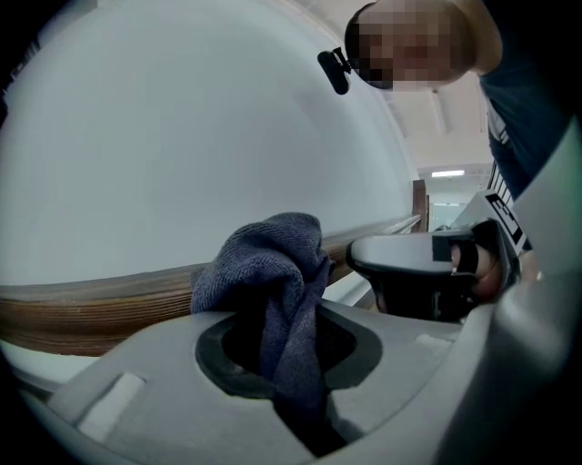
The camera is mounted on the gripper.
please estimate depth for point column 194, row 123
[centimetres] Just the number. 12.4
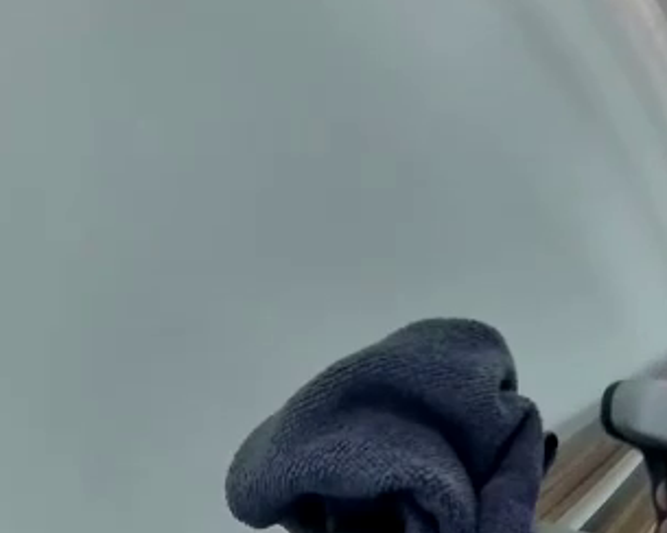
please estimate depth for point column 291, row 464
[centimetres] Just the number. 8.0
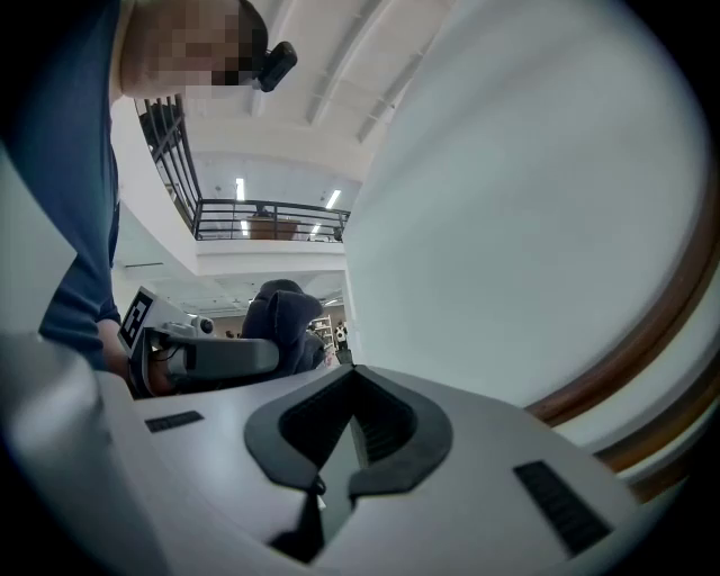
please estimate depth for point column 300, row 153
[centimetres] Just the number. 367.1
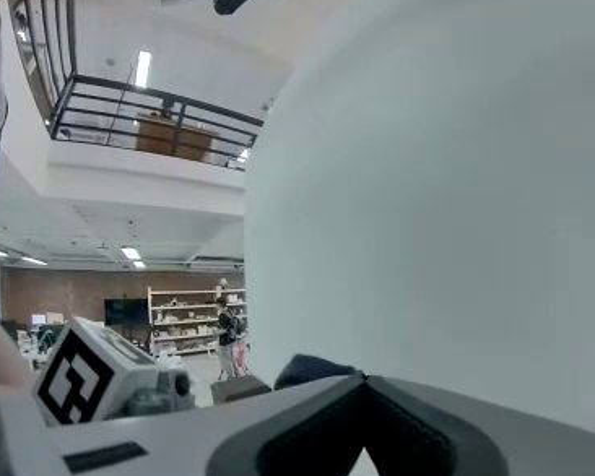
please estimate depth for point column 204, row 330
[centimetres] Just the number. 772.1
